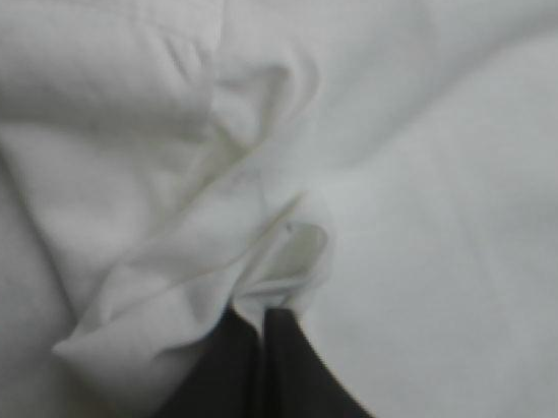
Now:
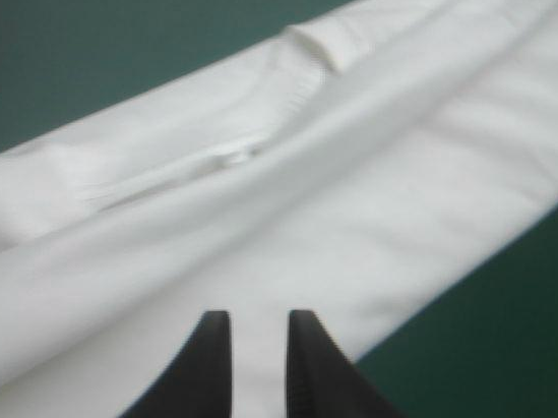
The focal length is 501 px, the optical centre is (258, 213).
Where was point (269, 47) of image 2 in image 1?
out of view
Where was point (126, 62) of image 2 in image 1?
out of view
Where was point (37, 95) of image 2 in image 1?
out of view
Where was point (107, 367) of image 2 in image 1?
[544, 195]
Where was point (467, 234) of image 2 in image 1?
out of view
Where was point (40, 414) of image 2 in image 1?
[458, 230]
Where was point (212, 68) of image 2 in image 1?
out of view
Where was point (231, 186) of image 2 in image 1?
out of view
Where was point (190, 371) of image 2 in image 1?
on the gripper
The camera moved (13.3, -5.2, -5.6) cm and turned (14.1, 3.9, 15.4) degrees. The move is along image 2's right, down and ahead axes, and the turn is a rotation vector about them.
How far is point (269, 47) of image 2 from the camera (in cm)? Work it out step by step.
Match in image 1: out of view, so can't triangulate
Estimated depth ≈ 25.4 cm
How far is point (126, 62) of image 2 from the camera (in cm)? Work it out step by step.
Match in image 1: out of view, so can't triangulate
Estimated depth ≈ 23.0 cm
